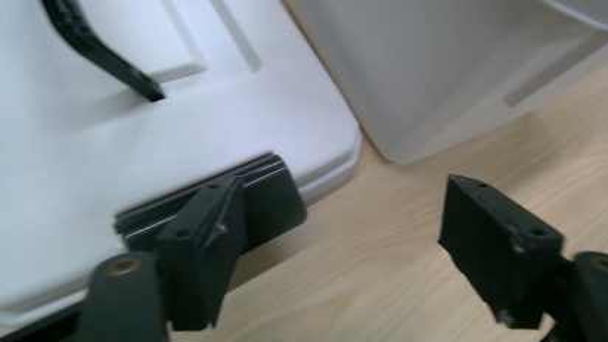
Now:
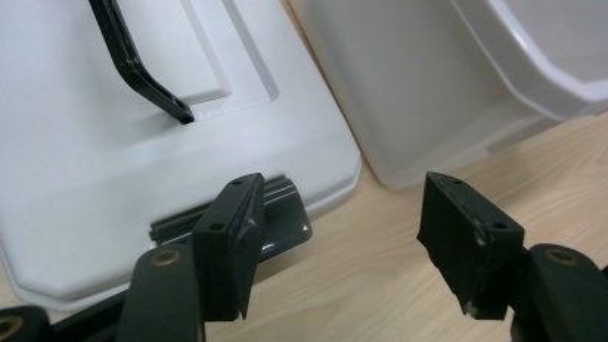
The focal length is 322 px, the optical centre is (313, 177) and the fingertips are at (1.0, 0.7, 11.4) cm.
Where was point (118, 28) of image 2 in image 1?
out of view
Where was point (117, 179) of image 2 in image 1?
[74, 165]
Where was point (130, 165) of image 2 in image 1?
[89, 150]
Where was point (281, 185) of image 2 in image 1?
[268, 161]
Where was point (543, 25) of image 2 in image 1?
out of view
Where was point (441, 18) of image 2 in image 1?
out of view
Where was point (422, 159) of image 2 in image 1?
[426, 124]
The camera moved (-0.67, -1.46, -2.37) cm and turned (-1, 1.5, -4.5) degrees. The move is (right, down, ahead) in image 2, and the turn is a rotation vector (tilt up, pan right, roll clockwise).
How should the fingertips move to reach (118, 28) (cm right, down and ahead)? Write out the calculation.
Match in image 1: out of view, so can't triangulate
Depth: about 12.4 cm
Right of the camera = (x - centre x) * depth / focal length = (118 - 313) * 12.4 / 322 = -7.5 cm
Down from the camera = (y - centre y) * depth / focal length = (28 - 177) * 12.4 / 322 = -5.7 cm
From the fingertips = (right, down, depth) - fingertips = (-7.5, -5.7, 12.4) - (1.0, 0.7, 11.4) = (-8.5, -6.4, 1.0) cm
Between the fingers? no
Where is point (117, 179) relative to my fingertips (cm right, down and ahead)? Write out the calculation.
Match in image 1: (74, 165)
Lens distortion: small
With the camera's turn undone = (74, 165) rotated by (1, -1.5, 4.5) degrees = (62, 140)
Shift in x = 62 - 117 = -55 px
Pixels from centre = 62 - 313 = -251 px
Depth = (focal length * move right - pixels from centre * move ahead) / shift = (322 * (-0.67) - (-251) * (-2.37)) / (-55) = (-215.74 - 594.87) / (-55) = -810.61 / (-55) = 14.7 cm
Right of the camera = (x - centre x) * depth / focal length = (117 - 313) * 14.7 / 322 = -8.9 cm
Down from the camera = (y - centre y) * depth / focal length = (179 - 177) * 14.7 / 322 = 0.1 cm
From the fingertips = (right, down, depth) - fingertips = (-8.9, 0.1, 14.7) - (1.0, 0.7, 11.4) = (-9.9, -0.6, 3.3) cm
Between the fingers? no
